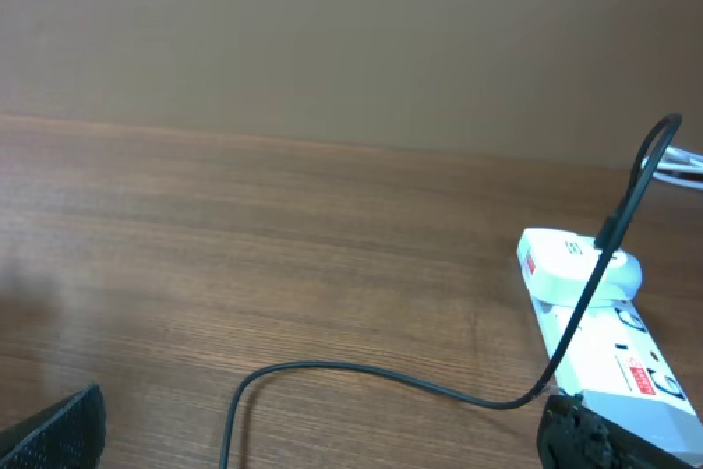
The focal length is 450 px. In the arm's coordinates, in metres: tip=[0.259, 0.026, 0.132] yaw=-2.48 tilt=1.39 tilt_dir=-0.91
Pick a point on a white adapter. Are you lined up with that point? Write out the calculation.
White adapter: pixel (558, 256)
Going straight down, the gripper lands: below the picture
Error right in the picture ≈ 0.161 m
Error up in the picture ≈ 0.190 m
Picture right, in the arm's axes = (cos(yaw), sin(yaw)) = (cos(-2.48), sin(-2.48)) = (-0.789, -0.614)
Picture up, in the arm's axes = (-sin(yaw), cos(yaw)) = (0.614, -0.789)
Move = error right × picture right + error up × picture up = 0.161 × (-0.789, -0.614) + 0.190 × (0.614, -0.789) = (-0.010, -0.249) m
New position = tip + move = (0.259, 0.026) + (-0.010, -0.249) = (0.249, -0.223) m
Distance to move = √((-0.010)² + (-0.249)²) = 0.249 m
Lined up (within 0.02 m)? 0.249 ≥ 0.02, so no
